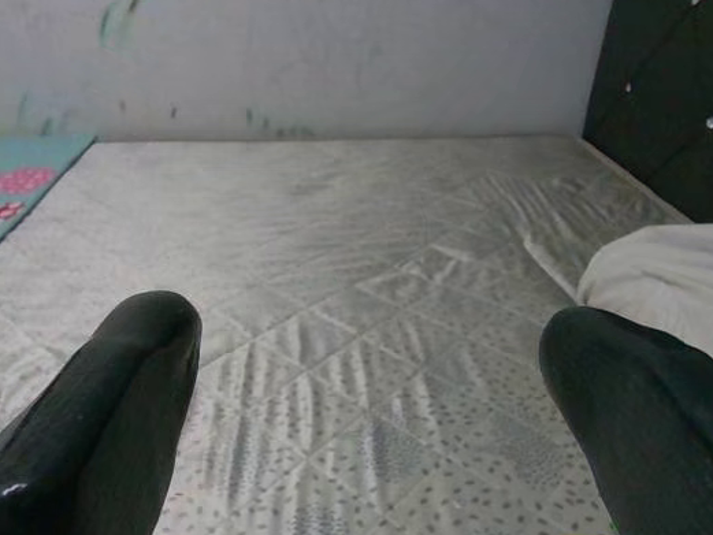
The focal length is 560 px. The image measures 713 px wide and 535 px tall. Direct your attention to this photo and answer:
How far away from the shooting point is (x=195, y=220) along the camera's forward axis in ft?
3.350

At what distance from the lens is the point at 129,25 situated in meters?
1.274

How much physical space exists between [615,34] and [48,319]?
1.282 meters

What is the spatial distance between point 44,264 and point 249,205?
377 mm

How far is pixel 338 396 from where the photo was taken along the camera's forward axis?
0.641 metres

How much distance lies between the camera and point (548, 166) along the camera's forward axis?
1268 mm

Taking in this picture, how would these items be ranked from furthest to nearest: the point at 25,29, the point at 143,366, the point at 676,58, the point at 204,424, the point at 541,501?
the point at 25,29 > the point at 676,58 > the point at 204,424 > the point at 541,501 > the point at 143,366

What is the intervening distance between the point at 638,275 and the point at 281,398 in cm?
46.6

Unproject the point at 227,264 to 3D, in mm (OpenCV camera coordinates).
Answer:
(-208, -4, 888)

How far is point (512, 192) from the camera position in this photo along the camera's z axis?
3.764 ft

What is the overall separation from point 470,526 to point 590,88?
121.0 centimetres

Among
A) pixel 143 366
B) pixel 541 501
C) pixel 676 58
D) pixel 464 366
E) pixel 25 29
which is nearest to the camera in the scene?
pixel 143 366

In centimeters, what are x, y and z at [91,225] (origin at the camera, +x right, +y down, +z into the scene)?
(-48.8, -7.8, 100.4)

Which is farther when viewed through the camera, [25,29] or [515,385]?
[25,29]

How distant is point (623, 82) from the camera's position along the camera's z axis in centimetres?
125.3

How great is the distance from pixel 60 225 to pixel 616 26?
1.242 metres

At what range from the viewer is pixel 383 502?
0.521 metres

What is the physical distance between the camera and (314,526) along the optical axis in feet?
1.632

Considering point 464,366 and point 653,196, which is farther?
point 653,196

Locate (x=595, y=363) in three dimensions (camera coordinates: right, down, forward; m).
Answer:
(0.037, 0.015, 0.088)

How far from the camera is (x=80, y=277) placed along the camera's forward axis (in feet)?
2.805

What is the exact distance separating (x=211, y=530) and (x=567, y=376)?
1.587 feet

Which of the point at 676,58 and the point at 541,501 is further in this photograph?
the point at 676,58
